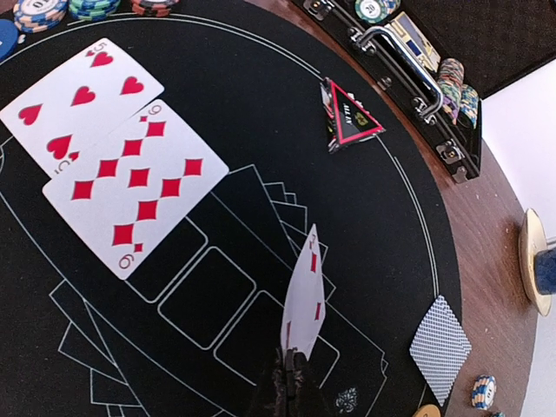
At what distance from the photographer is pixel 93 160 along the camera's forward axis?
129mm

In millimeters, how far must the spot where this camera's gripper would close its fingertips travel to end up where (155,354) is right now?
69

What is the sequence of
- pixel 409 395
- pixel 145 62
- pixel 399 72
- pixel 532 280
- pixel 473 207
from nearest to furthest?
1. pixel 145 62
2. pixel 409 395
3. pixel 399 72
4. pixel 473 207
5. pixel 532 280

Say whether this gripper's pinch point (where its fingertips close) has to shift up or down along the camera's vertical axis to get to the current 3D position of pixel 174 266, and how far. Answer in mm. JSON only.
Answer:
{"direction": "up", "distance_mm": 25}

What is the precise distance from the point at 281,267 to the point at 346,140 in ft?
0.339

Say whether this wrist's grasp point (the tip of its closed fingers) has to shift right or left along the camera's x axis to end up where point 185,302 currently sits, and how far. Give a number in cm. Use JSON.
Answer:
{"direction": "left", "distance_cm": 4.9}

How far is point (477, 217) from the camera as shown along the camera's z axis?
1.038 feet

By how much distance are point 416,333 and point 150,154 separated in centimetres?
22.4

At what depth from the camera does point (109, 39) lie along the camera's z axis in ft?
0.487

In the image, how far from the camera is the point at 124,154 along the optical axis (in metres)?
0.138

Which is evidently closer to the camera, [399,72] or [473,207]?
[399,72]

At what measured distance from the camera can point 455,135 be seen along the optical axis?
0.891 ft

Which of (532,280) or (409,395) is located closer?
(409,395)

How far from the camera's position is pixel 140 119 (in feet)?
0.482

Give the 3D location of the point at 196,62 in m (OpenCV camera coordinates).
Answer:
(-0.057, -0.096, 0.176)

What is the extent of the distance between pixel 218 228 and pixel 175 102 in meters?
0.079

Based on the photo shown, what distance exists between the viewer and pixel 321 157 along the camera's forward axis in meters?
0.204

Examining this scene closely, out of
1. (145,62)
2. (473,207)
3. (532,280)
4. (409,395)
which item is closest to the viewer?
(145,62)

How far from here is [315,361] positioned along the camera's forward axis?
6.18 inches

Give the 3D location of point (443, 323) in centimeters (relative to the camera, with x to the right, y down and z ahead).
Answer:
(14.2, 10.4, 22.0)

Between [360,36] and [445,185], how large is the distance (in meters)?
0.181

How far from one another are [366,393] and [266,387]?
14.0 centimetres

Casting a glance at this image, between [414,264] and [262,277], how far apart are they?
0.136m

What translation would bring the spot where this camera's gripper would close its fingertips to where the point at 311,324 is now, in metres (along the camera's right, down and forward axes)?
(0.011, -0.005, 0.024)

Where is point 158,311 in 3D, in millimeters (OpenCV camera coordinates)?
(-59, 50, 126)

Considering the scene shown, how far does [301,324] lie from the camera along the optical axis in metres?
0.111
